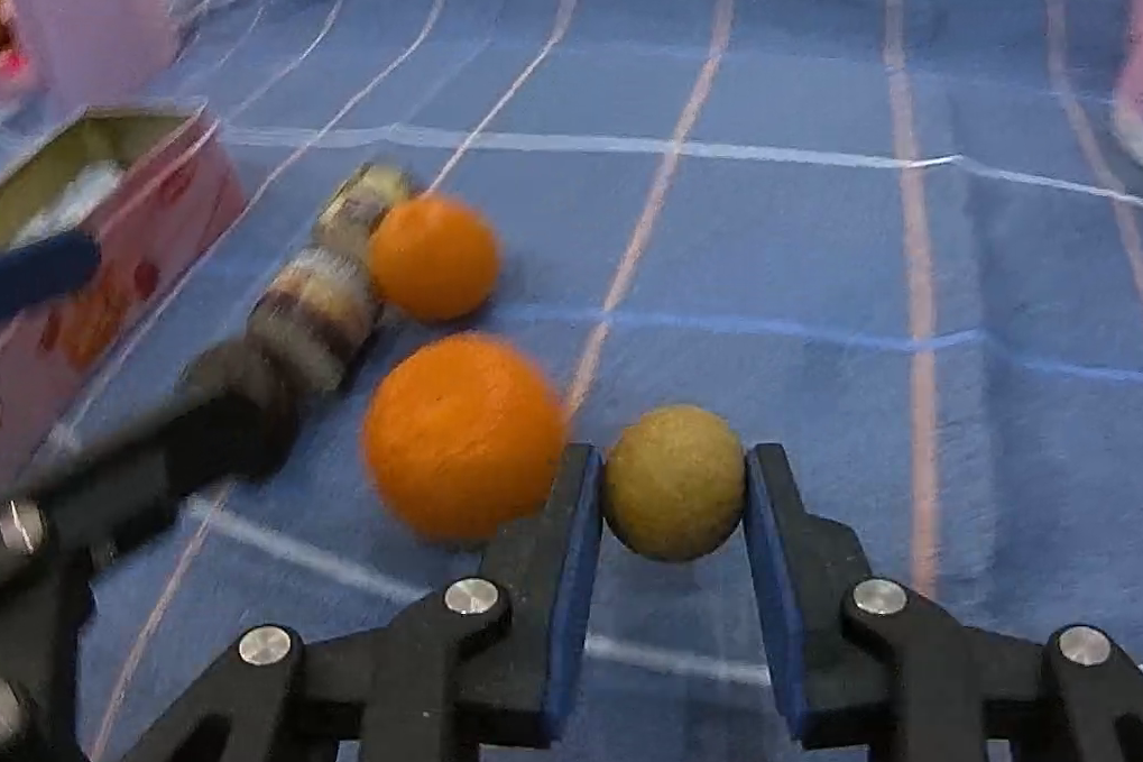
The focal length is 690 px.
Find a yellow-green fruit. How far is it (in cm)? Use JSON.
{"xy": [673, 497], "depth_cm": 10.8}
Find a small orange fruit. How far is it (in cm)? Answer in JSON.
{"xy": [462, 432], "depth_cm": 13.0}
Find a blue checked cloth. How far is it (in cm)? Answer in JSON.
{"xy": [799, 168], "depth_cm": 24.6}
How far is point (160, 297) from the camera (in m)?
0.219
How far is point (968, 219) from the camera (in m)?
0.211
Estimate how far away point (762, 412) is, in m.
0.168
